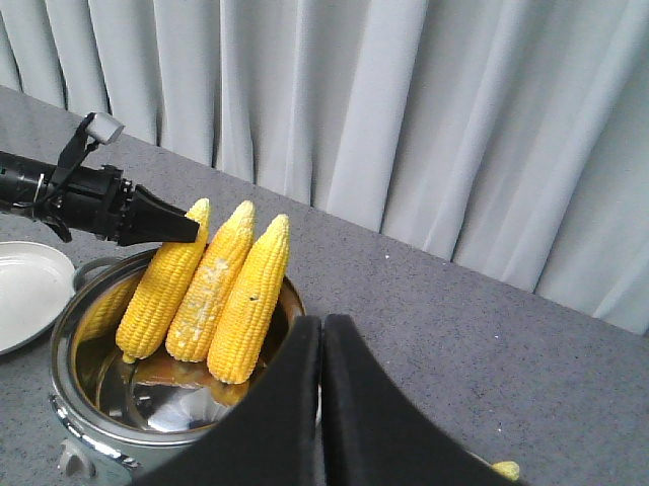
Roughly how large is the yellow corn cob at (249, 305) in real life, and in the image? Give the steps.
Actual size ≈ 17.9 cm
Opposite edges: (223, 381), (282, 214)
Size in pixels = √((282 − 223)² + (381 − 214)²) = 177 px
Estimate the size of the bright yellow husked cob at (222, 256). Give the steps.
Actual size ≈ 17.8 cm
Opposite edges: (181, 359), (245, 201)
Size in pixels = √((245 − 181)² + (359 − 201)²) = 170 px
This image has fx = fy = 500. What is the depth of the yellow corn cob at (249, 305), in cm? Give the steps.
Distance from the camera = focal length × actual size / size in pixels = 500 × 17.9 / 177 = 50.6 cm
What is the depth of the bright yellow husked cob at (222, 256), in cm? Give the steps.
Distance from the camera = focal length × actual size / size in pixels = 500 × 17.8 / 170 = 52.4 cm
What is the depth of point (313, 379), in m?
0.085
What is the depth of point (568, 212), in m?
0.665
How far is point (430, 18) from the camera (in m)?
0.616
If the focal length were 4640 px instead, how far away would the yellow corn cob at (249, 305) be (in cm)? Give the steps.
Distance from the camera = focal length × actual size / size in pixels = 4640 × 17.9 / 177 = 469.2 cm
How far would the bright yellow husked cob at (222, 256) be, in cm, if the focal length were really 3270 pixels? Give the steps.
Distance from the camera = focal length × actual size / size in pixels = 3270 × 17.8 / 170 = 342.4 cm
